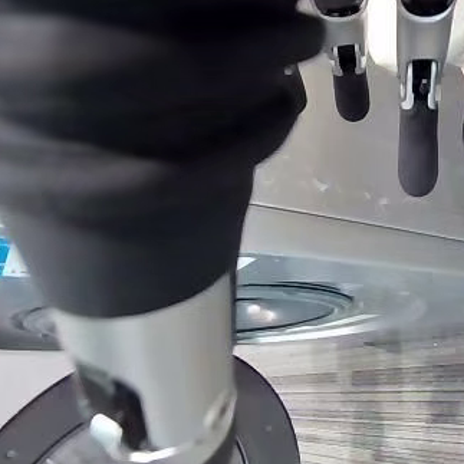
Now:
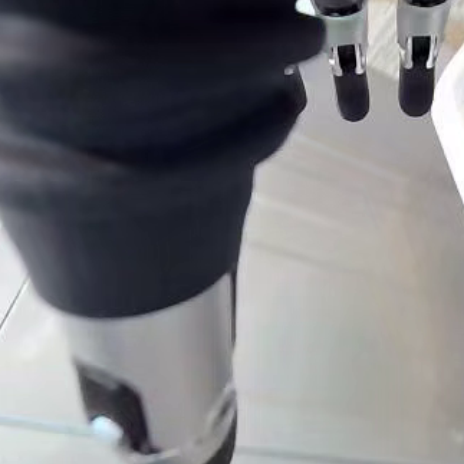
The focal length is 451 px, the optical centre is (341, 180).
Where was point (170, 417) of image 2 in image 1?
on the gripper
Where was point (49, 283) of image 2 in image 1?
on the gripper
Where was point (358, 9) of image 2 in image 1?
on the gripper
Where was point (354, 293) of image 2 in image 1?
hidden
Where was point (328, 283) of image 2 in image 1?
hidden
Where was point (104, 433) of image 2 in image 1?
on the gripper
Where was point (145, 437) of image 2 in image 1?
on the gripper
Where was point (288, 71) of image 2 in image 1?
on the gripper
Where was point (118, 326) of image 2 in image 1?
on the gripper
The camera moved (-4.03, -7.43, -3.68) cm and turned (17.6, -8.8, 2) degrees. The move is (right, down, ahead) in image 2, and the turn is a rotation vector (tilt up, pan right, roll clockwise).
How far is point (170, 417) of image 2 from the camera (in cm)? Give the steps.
In image 1: it moves with the camera, so can't triangulate
Estimated depth ≈ 7.3 cm
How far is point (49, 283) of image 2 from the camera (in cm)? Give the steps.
In image 1: it moves with the camera, so can't triangulate
Estimated depth ≈ 6.0 cm
